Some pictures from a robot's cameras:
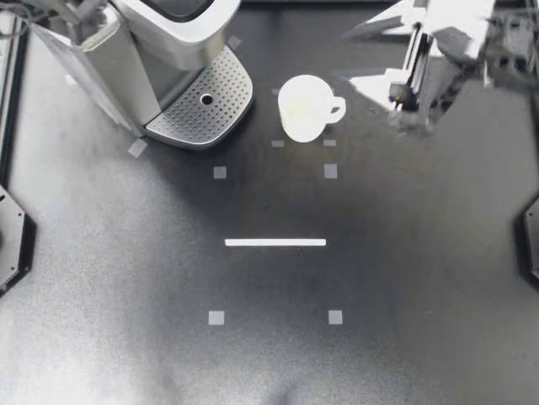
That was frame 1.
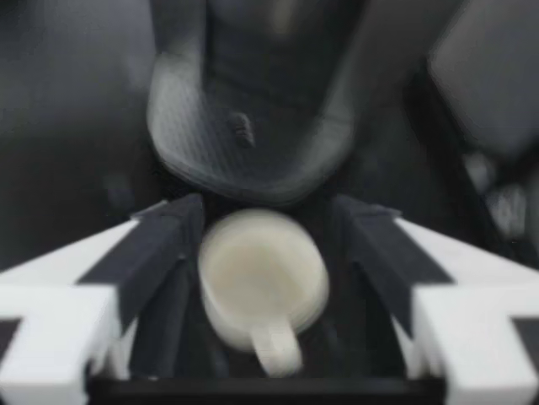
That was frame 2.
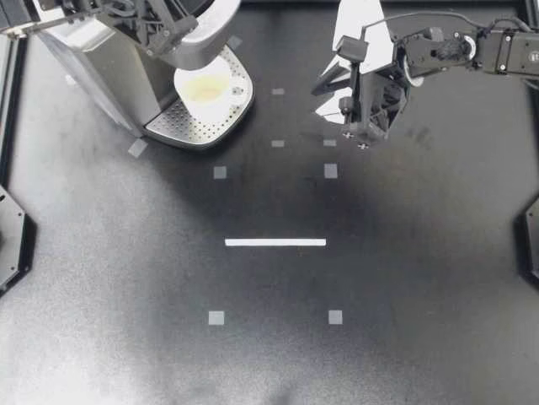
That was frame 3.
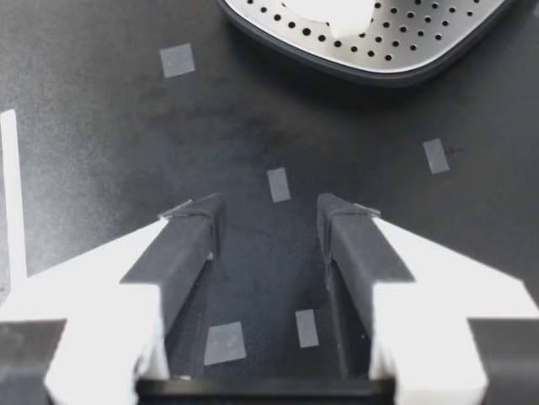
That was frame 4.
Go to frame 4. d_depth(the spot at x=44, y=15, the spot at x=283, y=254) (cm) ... 5
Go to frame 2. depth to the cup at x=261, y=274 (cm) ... 43
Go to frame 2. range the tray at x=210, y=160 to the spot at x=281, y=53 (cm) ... 10
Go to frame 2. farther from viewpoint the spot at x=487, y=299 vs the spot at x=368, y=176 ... spot at x=368, y=176
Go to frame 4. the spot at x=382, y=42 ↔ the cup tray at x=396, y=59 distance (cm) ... 1
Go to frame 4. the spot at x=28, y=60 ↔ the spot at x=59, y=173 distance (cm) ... 8
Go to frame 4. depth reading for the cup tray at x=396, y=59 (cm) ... 28
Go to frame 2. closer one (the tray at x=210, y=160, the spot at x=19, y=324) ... spot at x=19, y=324
